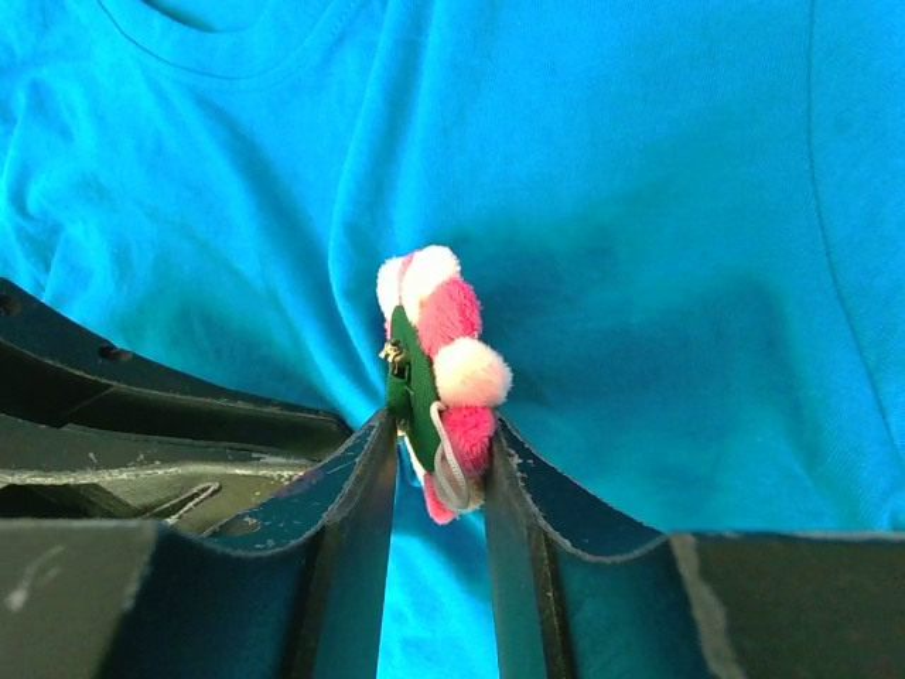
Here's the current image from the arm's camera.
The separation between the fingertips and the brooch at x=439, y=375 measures 3.2cm.
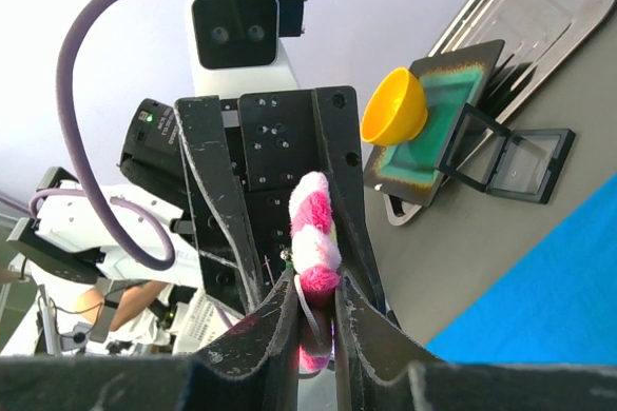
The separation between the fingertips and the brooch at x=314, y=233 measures 3.1cm.
